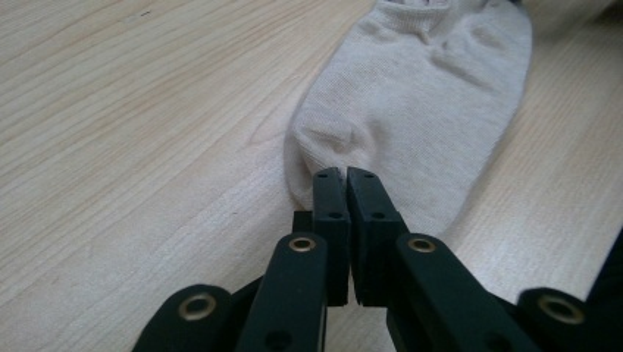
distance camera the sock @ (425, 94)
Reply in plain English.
15.2 centimetres or so.
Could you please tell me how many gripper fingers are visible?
There are two gripper fingers visible.
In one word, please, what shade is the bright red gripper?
Black.
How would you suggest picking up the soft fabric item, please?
Open the jaws, lower them over a fold of the fabric, and close them gently before lifting.
